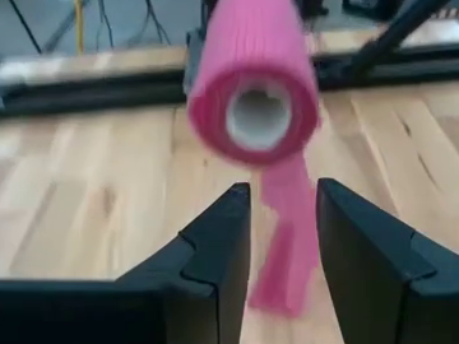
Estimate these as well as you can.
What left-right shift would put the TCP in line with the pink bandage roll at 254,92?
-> left: 9 millimetres
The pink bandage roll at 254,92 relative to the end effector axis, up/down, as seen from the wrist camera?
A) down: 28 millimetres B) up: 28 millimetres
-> B
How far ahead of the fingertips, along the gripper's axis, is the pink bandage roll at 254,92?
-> 5 millimetres
